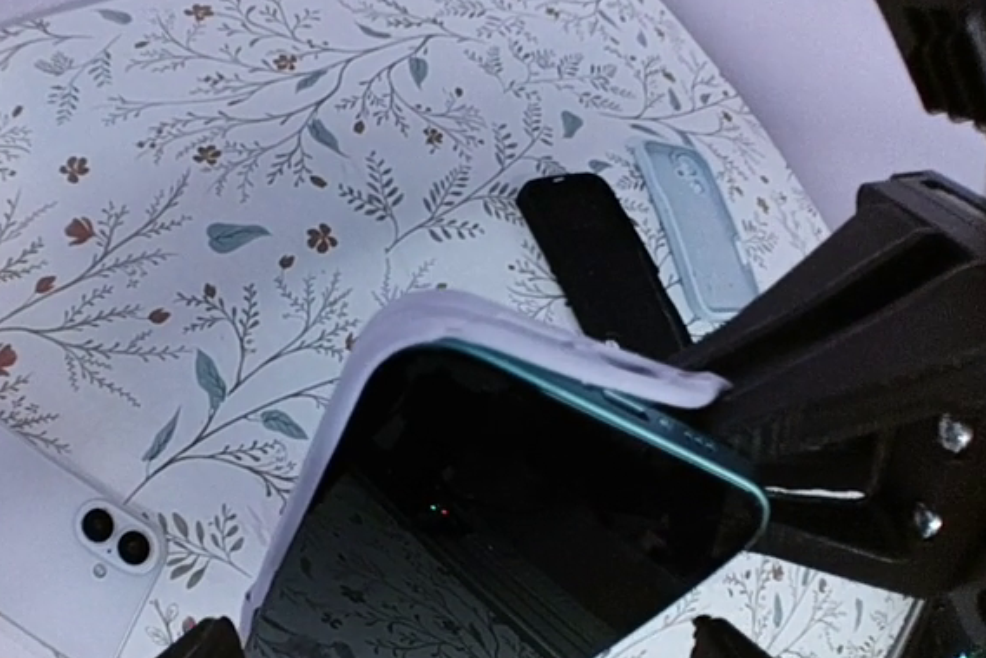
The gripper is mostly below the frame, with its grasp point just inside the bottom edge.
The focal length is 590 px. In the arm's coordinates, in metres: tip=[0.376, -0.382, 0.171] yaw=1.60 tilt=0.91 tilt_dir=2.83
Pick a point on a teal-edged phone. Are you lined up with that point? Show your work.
Teal-edged phone: at (485, 556)
Going straight down, the gripper lands at: (426, 646)
Error right in the picture ≈ 0.003 m
Error up in the picture ≈ 0.018 m
Picture right, in the arm's axes = (cos(yaw), sin(yaw)) = (cos(1.60), sin(1.60)) = (-0.029, 1.000)
Picture up, in the arm's axes = (-sin(yaw), cos(yaw)) = (-1.000, -0.029)
Move = error right · picture right + error up · picture up = 0.003 · (-0.029, 1.000) + 0.018 · (-1.000, -0.029) = (-0.018, 0.002) m
New position = tip + move = (0.376, -0.382) + (-0.018, 0.002) = (0.358, -0.380) m
Length of the move = √((-0.018)² + 0.002²) = 0.018 m
Lined up (within 0.02 m)? 0.018 < 0.02, so yes
